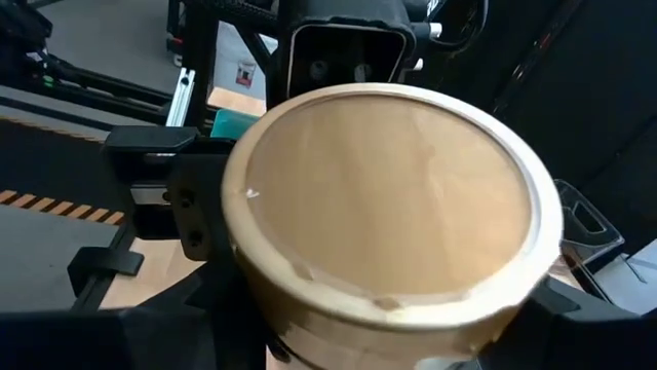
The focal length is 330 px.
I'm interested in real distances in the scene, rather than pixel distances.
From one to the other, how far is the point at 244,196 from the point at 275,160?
1.1 cm

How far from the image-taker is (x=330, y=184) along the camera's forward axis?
6.6 centimetres

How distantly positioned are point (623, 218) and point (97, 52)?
2922 millimetres

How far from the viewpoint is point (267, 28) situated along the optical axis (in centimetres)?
45.5

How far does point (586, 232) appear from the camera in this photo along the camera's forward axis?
59.9cm

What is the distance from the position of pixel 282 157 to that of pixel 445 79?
147.2cm

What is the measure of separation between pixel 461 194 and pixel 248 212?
0.042 metres

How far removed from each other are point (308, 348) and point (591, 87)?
1.518 m

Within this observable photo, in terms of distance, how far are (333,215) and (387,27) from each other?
9.8 cm

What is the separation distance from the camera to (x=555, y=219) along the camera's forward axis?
0.061 m

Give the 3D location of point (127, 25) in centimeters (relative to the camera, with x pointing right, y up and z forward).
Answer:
(-143.7, 115.7, 235.0)

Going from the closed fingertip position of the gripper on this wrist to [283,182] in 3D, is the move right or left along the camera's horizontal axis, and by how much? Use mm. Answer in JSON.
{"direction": "left", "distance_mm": 20}

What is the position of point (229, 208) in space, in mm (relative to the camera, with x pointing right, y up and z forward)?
(-18, -4, 61)

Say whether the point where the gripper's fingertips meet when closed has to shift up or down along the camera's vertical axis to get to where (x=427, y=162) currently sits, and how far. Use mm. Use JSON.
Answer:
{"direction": "up", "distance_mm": 24}

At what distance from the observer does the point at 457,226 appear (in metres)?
0.062

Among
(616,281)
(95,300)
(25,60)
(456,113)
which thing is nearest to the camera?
(456,113)

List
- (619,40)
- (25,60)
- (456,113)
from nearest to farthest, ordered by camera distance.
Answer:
(456,113), (25,60), (619,40)

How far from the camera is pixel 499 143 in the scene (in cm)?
7.5

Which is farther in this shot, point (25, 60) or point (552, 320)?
point (25, 60)

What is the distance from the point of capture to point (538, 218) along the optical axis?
0.202ft

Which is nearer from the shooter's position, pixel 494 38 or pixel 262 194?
pixel 262 194

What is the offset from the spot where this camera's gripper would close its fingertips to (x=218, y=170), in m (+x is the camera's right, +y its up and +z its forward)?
(-0.054, 0.025, 0.020)

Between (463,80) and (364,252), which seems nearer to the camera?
(364,252)

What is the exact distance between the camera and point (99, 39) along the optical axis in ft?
6.807

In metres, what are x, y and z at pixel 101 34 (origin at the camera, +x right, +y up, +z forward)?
(-1.474, 0.989, 2.128)

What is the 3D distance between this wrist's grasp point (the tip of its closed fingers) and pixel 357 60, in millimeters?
80

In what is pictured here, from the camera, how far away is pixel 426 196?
6.6cm
